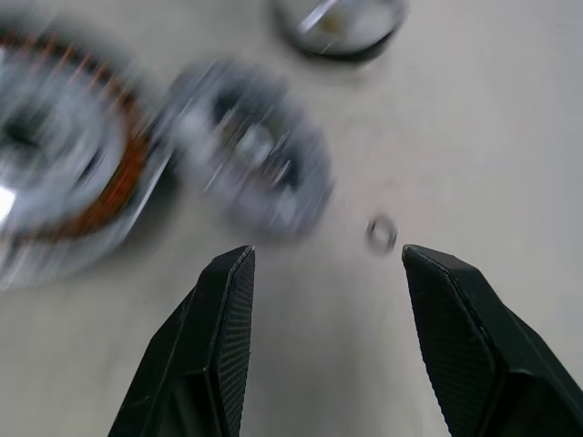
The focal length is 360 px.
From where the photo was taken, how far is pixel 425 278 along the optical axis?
0.278 feet

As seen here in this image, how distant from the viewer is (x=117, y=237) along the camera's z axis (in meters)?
0.12

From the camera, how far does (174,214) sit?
0.14 meters

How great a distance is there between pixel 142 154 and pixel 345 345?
10.1 centimetres

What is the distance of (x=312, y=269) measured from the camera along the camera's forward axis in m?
0.14

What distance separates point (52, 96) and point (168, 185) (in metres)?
0.05

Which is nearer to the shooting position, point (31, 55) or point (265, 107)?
point (31, 55)

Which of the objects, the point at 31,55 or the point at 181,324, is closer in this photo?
the point at 181,324

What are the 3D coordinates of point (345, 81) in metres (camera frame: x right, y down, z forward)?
(0.032, -0.076, 0.197)

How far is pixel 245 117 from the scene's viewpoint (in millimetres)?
161

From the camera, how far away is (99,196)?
0.13 meters

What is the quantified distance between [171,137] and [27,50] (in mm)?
58

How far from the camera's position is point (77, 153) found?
0.420 ft

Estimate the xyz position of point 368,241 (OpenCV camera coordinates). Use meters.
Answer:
(0.038, 0.011, 0.167)

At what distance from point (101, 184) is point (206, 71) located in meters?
0.07

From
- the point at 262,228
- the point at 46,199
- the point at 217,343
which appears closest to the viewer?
the point at 217,343

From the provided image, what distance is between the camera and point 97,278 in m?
0.12

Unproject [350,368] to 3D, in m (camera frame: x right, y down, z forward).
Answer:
(0.019, 0.046, 0.109)

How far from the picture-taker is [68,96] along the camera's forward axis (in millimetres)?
132

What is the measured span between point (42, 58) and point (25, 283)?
0.269 ft

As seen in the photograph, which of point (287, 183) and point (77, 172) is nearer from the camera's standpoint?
point (77, 172)

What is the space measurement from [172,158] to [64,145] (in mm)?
38

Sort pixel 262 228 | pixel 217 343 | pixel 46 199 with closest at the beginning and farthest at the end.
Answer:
pixel 217 343 < pixel 46 199 < pixel 262 228
